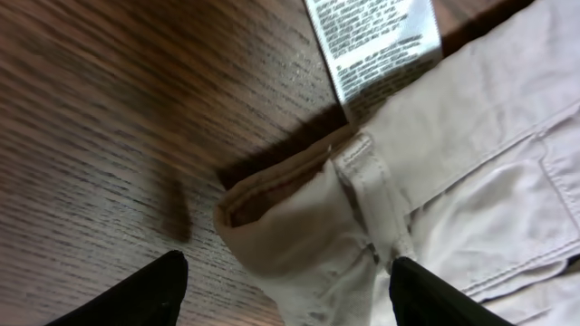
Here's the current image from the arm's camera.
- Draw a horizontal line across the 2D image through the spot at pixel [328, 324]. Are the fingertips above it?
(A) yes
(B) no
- A
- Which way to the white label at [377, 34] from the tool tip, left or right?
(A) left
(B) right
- B
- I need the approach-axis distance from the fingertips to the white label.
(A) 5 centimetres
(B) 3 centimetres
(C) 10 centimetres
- B
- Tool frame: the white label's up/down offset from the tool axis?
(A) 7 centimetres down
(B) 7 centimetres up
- B
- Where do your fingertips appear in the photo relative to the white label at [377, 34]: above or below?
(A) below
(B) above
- A
